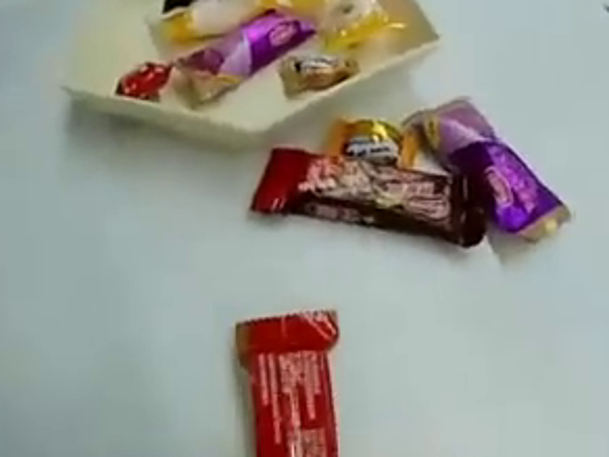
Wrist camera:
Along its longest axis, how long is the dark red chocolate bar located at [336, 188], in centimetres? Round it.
about 10cm

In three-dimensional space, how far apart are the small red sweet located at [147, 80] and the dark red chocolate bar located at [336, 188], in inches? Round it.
about 5in

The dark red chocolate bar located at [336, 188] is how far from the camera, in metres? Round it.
about 0.18m

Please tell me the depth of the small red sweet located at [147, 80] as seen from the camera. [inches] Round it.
about 8in

